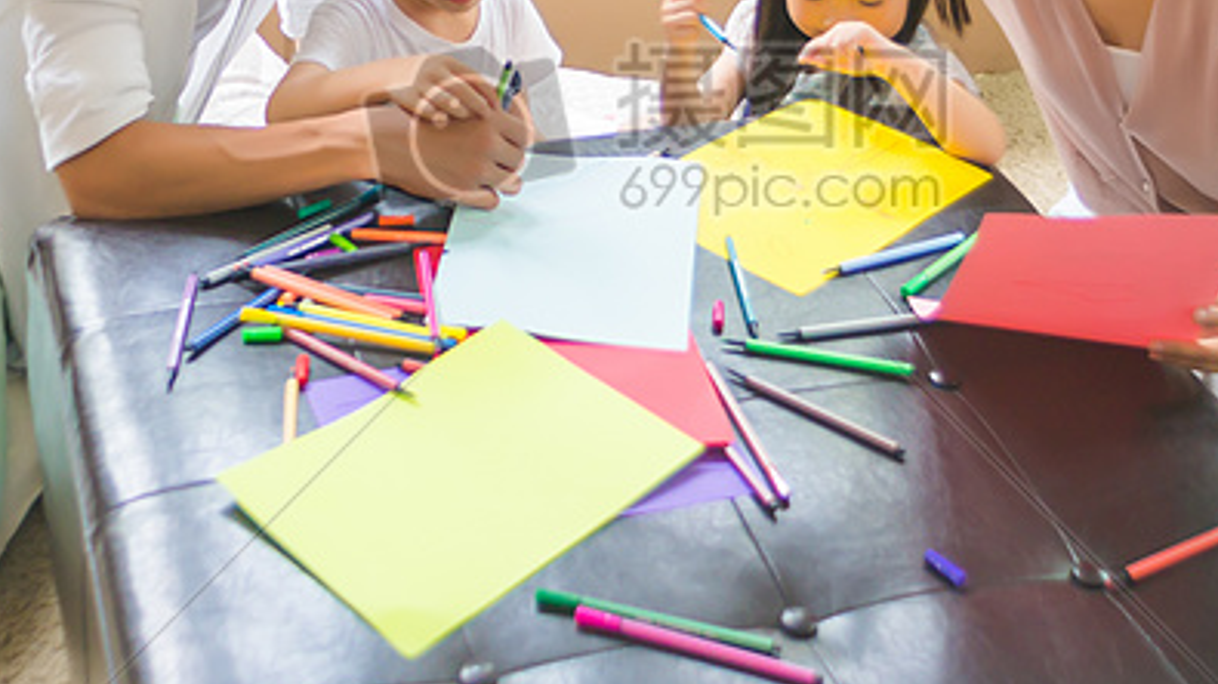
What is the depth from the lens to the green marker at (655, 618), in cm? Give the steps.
Opposite edges: (534, 597), (779, 643)
True span across the view ≈ 14.6 cm
Span in pixels = √((779 - 534)² + (643 - 597)²) = 249 px
Focal length ≈ 2000 px
Distance = focal length · true span / span in pixels = 2000 · 14.6 / 249 = 117.3 cm
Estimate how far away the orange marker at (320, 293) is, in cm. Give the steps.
Opposite edges: (252, 271), (401, 315)
True span across the view ≈ 11.3 cm
Span in pixels = √((401 - 252)² + (315 - 271)²) = 155 px
Distance = focal length · true span / span in pixels = 2000 · 11.3 / 155 = 145.8 cm
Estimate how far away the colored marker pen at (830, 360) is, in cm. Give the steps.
Opposite edges: (728, 343), (915, 372)
True span across the view ≈ 13.4 cm
Span in pixels = √((915 - 728)² + (372 - 343)²) = 189 px
Distance = focal length · true span / span in pixels = 2000 · 13.4 / 189 = 141.8 cm
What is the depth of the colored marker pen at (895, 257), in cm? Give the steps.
Opposite edges: (835, 271), (972, 236)
True span across the view ≈ 10.9 cm
Span in pixels = √((972 - 835)² + (271 - 236)²) = 141 px
Distance = focal length · true span / span in pixels = 2000 · 10.9 / 141 = 154.6 cm
